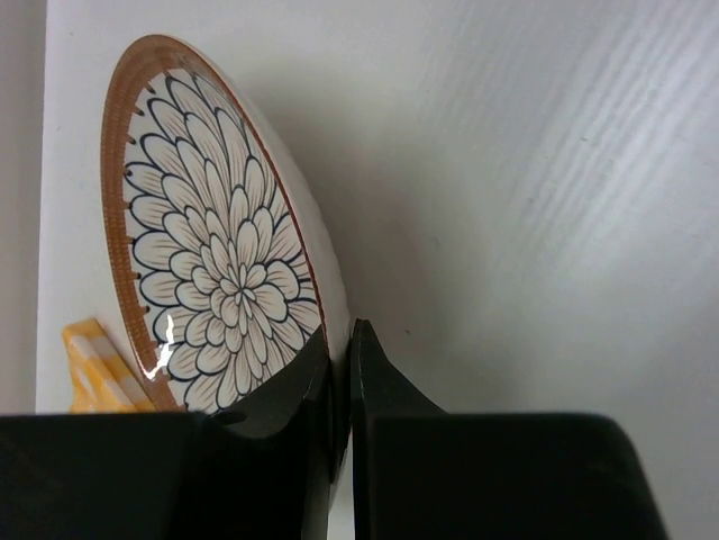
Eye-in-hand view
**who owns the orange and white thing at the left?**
can't tell from a photo

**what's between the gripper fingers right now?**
rim of a flower-patterned plate or bowl

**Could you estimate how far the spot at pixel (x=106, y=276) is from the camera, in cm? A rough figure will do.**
Close to 35 cm.

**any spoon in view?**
no, none visible

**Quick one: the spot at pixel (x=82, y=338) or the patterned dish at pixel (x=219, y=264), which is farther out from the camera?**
Looks like the spot at pixel (x=82, y=338).

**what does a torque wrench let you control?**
how tightly a fastener is turned

